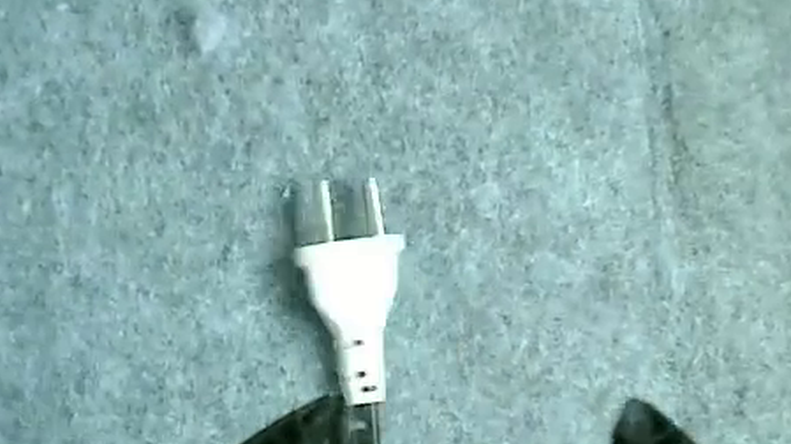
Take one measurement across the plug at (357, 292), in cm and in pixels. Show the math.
Actual size ~ 2.0 cm
Opposite edges: (308, 288), (394, 295)
Apparent size = sqrt((394 - 308)**2 + (295 - 288)**2) = 86 px
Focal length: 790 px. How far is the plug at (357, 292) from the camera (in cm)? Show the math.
Depth = focal length * actual size / apparent size = 790 * 2.0 / 86 = 18.4 cm
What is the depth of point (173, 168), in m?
0.185
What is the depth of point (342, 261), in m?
0.179
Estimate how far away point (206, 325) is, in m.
0.184
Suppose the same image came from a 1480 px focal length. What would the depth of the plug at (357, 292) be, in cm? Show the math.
Depth = focal length * actual size / apparent size = 1480 * 2.0 / 86 = 34.4 cm
